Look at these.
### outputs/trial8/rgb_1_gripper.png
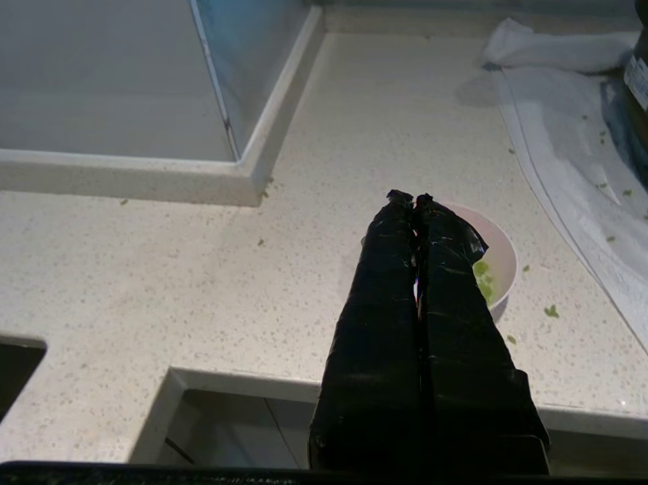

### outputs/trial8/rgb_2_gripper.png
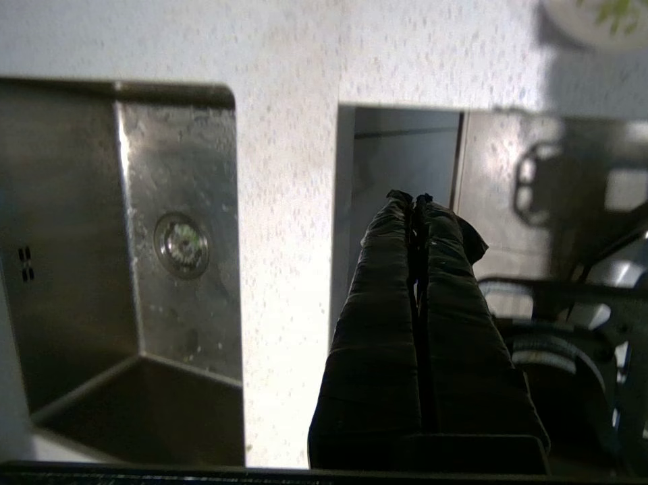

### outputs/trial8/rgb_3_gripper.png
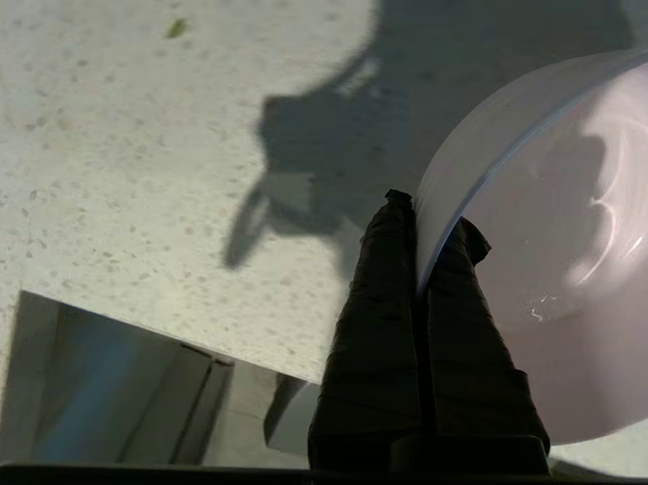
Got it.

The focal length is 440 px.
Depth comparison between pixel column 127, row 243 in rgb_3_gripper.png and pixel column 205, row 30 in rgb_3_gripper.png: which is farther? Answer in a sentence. Of pixel column 127, row 243 in rgb_3_gripper.png and pixel column 205, row 30 in rgb_3_gripper.png, the one with the larger depth is pixel column 127, row 243 in rgb_3_gripper.png.
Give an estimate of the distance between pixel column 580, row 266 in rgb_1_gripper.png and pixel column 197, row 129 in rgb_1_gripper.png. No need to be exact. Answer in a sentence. The distance from pixel column 580, row 266 in rgb_1_gripper.png to pixel column 197, row 129 in rgb_1_gripper.png is 32 cm.
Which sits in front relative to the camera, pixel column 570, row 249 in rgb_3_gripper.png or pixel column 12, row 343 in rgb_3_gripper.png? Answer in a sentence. For pixel column 570, row 249 in rgb_3_gripper.png versus pixel column 12, row 343 in rgb_3_gripper.png, closer to the camera is pixel column 570, row 249 in rgb_3_gripper.png.
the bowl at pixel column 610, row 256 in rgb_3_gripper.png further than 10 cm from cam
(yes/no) yes
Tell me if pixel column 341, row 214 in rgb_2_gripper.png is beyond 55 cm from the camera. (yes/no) no
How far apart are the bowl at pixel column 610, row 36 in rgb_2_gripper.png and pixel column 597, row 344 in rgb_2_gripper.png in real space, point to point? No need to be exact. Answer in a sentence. In the real scene, the bowl at pixel column 610, row 36 in rgb_2_gripper.png and pixel column 597, row 344 in rgb_2_gripper.png are separated by 21 cm, point to point.
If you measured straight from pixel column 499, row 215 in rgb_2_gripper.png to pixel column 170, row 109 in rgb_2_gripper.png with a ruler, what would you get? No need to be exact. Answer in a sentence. The segment joining pixel column 499, row 215 in rgb_2_gripper.png and pixel column 170, row 109 in rgb_2_gripper.png has a length of 93 cm.
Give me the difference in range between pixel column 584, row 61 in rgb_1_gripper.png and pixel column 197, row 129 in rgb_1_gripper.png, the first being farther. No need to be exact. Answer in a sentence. Pixel column 584, row 61 in rgb_1_gripper.png sits deeper in the scene than pixel column 197, row 129 in rgb_1_gripper.png, by 15 cm.
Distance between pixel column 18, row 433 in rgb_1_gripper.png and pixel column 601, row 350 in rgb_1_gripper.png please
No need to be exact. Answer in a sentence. Pixel column 601, row 350 in rgb_1_gripper.png lies at a distance from pixel column 18, row 433 in rgb_1_gripper.png of about 41 cm.
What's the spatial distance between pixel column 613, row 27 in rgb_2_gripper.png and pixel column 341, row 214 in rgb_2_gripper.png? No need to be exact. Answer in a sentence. The estimated distance from pixel column 341, row 214 in rgb_2_gripper.png to pixel column 613, row 27 in rgb_2_gripper.png is 25 cm.
